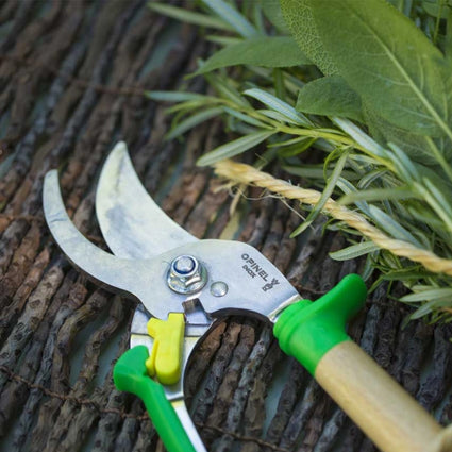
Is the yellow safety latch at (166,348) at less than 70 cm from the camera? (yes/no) Yes
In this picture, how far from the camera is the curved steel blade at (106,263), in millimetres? ~447 mm
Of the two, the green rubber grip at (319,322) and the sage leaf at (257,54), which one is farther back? The sage leaf
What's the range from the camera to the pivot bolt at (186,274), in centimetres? ~43.2 cm
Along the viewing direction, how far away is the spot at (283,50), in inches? ~18.6 in
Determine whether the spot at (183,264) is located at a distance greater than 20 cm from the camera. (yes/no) Yes
